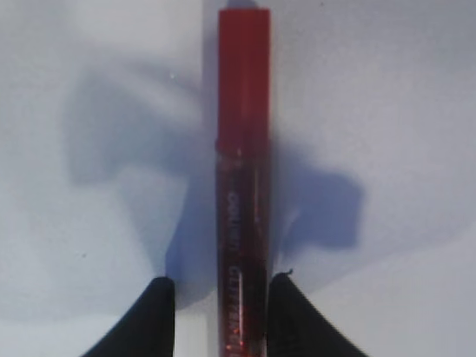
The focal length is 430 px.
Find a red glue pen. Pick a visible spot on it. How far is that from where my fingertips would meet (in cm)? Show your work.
Where the fingertips would meet: at (221, 307), depth ≈ 12.0 cm
Red glue pen: at (241, 174), depth ≈ 10.2 cm
Ahead = object depth − fingertip depth = 10.2 − 12.0 = -1.8 cm
Right of the fingertips ≈ 0.5 cm
Down from the fingertips ≈ -3.7 cm
Total distance = √(ahead² + right² + down²) = √((-1.8)² + 0.5² + (-3.7)²) = 4.1 cm
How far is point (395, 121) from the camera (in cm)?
11.0
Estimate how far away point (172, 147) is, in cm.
11.0
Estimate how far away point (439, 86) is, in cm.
10.7
